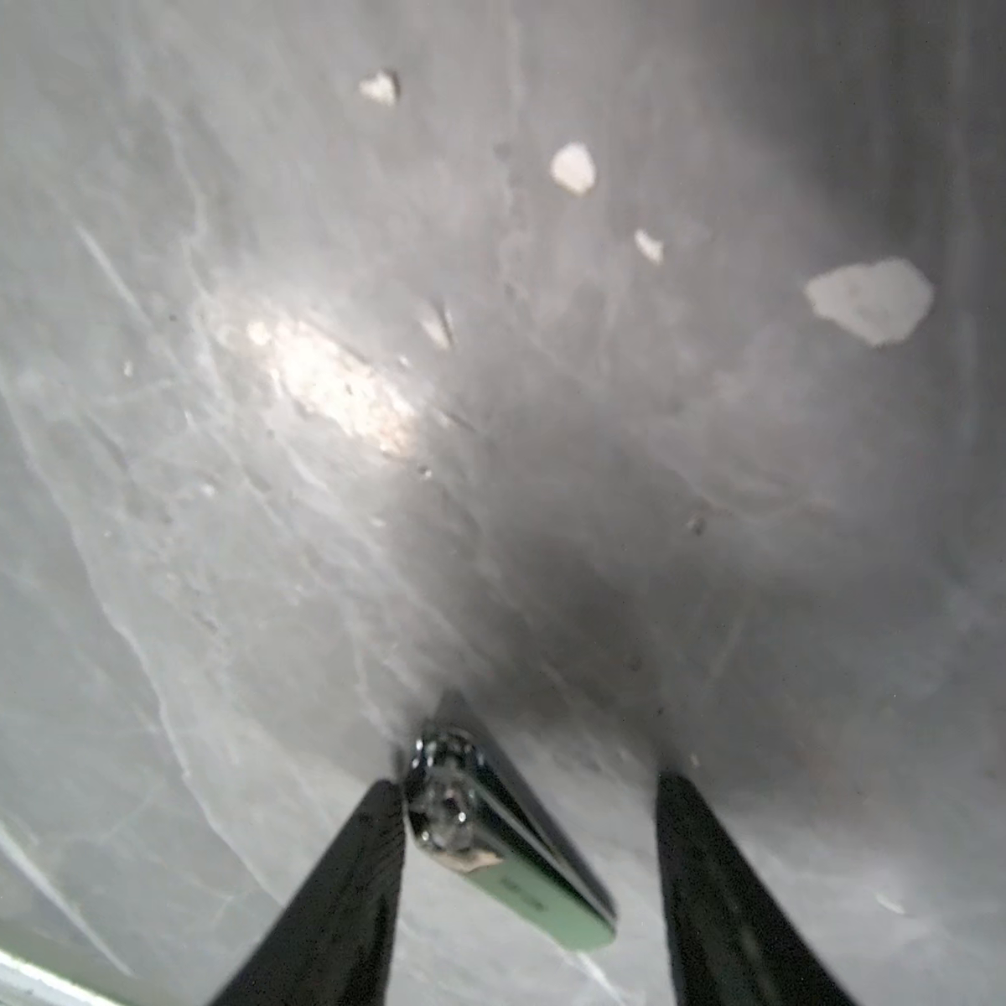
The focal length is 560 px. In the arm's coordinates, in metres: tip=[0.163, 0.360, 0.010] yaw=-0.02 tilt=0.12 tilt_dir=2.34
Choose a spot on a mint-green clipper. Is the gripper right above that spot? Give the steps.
Mint-green clipper: at (510, 853)
Where the gripper would land: (502, 816)
Offset right in the picture ≈ 0.002 m
Offset up in the picture ≈ -0.002 m
Picture right, in the arm's axes = (cos(yaw), sin(yaw)) = (cos(-0.02), sin(-0.02)) = (1.000, -0.020)
Picture up, in the arm's axes = (-sin(yaw), cos(yaw)) = (0.020, 1.000)
Move = offset right × picture right + offset up × picture up = 0.002 × (1.000, -0.020) + (-0.002) × (0.020, 1.000) = (0.002, -0.002) m
Target = tip + move = (0.163, 0.360) + (0.002, -0.002) = (0.165, 0.358) m
Distance to move = √(0.002² + (-0.002)²) = 0.003 m
Lined up (within 0.02 m)? 0.003 < 0.02, so yes
